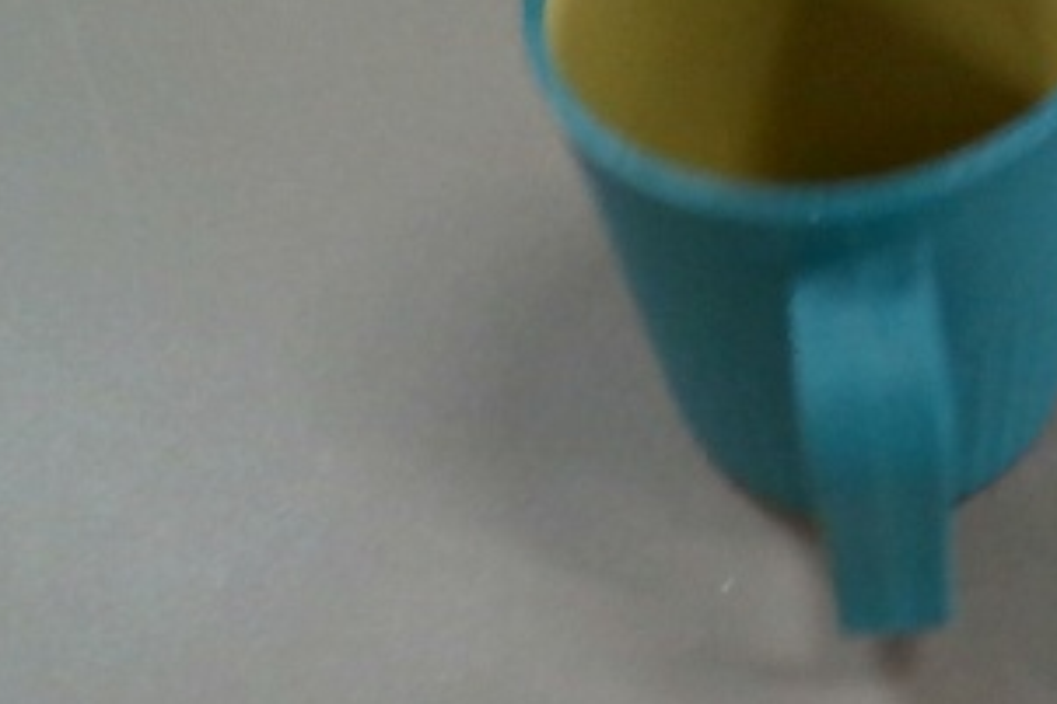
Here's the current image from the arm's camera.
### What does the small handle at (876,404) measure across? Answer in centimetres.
Close to 1.8 centimetres.

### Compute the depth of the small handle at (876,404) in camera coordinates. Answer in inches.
I'd estimate 6.4 inches.

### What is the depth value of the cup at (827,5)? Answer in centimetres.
I'd estimate 22.3 centimetres.

